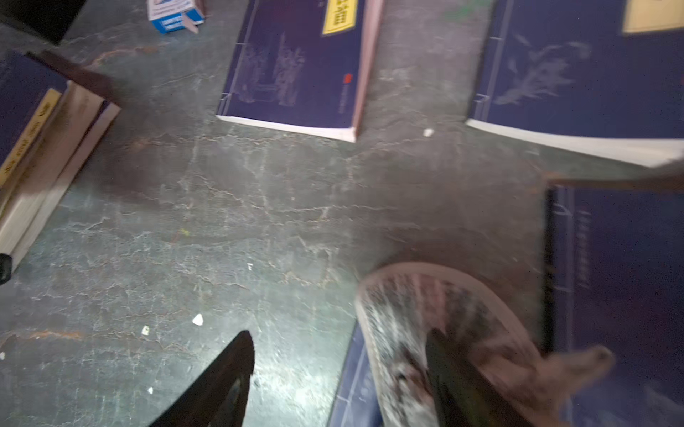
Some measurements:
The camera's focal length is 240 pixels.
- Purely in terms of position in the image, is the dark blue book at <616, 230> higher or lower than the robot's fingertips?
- Higher
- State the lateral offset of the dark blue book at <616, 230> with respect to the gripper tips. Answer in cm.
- Right: 18.5 cm
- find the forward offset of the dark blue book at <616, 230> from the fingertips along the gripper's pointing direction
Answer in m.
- About 0.076 m
